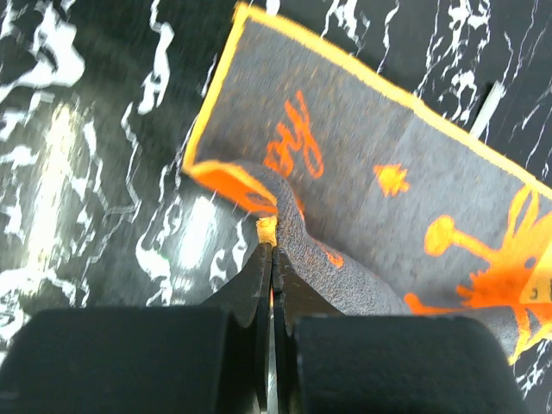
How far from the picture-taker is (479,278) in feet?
1.191

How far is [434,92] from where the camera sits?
0.915 feet

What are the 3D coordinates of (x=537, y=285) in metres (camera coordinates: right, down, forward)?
(0.316, 0.091, 0.403)

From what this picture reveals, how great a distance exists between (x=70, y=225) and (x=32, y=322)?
8.22 inches

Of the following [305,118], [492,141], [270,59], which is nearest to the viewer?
[270,59]

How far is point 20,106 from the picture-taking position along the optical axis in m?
0.187

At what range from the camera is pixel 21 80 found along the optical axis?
0.184m

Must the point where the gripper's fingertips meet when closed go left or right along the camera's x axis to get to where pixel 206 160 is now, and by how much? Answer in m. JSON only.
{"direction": "left", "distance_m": 0.046}

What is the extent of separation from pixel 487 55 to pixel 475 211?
0.470 feet

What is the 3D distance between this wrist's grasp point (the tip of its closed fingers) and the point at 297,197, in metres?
0.118

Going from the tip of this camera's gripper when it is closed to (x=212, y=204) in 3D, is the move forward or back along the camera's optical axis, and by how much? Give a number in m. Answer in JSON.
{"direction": "forward", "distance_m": 0.092}

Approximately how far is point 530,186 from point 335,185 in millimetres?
236

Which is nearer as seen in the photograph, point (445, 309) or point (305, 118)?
point (305, 118)

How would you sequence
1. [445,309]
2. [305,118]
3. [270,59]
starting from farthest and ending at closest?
[445,309], [305,118], [270,59]

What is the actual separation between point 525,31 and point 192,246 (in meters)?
0.339

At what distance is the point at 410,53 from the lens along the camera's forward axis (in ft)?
0.855

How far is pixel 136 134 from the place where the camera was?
0.693ft

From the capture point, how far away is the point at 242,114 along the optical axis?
0.230 metres

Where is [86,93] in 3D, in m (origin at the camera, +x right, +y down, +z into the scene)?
(-0.112, -0.069, 0.196)

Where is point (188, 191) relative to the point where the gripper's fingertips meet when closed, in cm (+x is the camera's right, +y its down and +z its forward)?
(-5.9, -3.3, 8.3)

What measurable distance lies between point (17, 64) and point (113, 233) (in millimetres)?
109

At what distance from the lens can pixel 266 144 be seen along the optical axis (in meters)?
0.242

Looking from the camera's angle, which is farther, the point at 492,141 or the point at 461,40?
the point at 492,141

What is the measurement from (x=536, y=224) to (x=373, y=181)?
0.230 metres

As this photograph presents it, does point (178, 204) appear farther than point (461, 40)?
No

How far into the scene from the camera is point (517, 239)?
0.367 meters

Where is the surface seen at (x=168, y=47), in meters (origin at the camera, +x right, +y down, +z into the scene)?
(-0.066, -0.099, 0.204)
